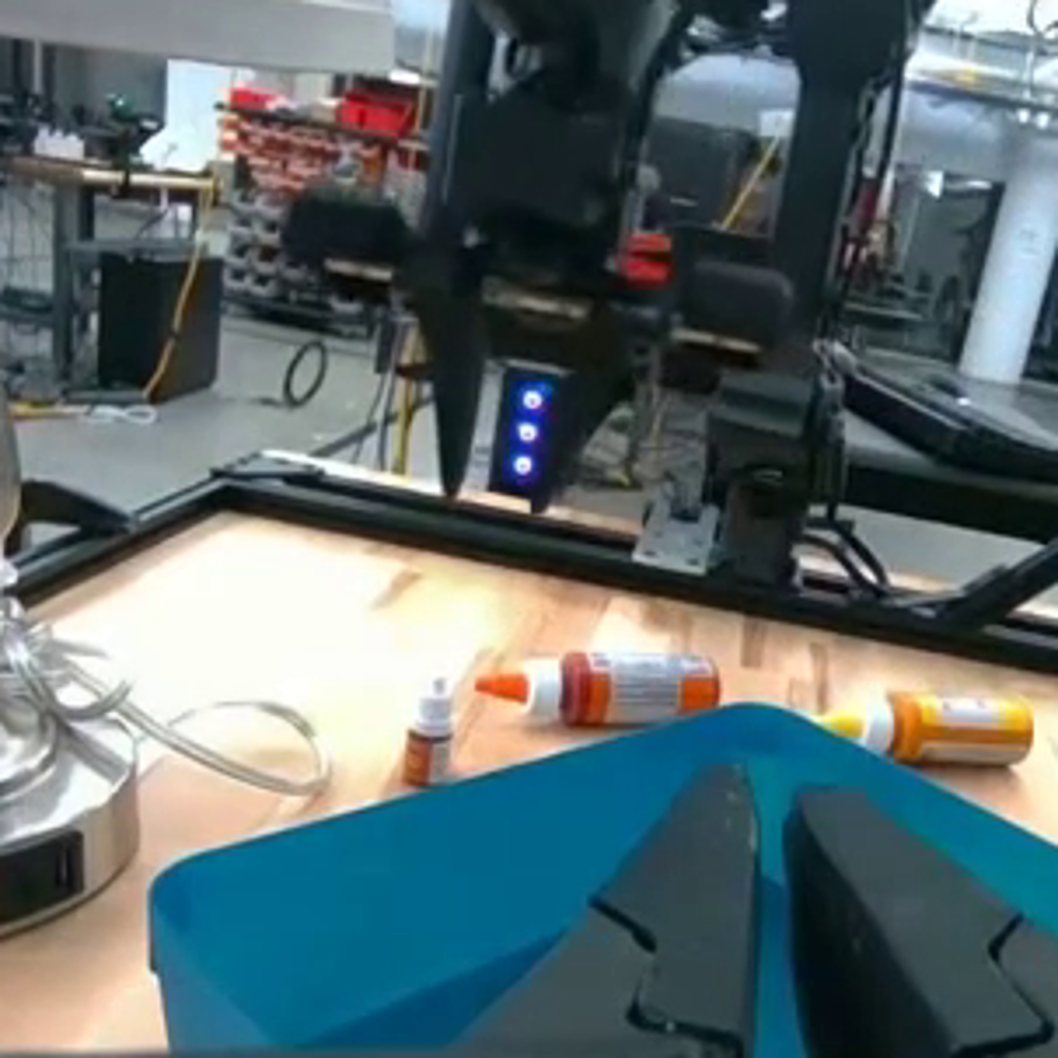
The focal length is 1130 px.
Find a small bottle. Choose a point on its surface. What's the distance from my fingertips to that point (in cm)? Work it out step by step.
Where the fingertips would meet: pixel (785, 820), depth: about 11.0 cm
Small bottle: pixel (588, 693), depth: about 59.7 cm
Ahead = object depth - fingertip depth = 59.7 - 11.0 = 48.7 cm
Right of the fingertips: about -5.9 cm
Down from the fingertips: about 1.8 cm
Distance = sqrt(ahead^2 + right^2 + down^2) = sqrt(48.7^2 + (-5.9)^2 + 1.8^2) = 49.1 cm
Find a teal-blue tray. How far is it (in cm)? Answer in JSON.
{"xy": [347, 927], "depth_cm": 33.4}
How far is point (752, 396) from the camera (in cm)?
76.3
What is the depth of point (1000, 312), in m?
4.493
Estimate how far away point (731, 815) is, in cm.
9.5
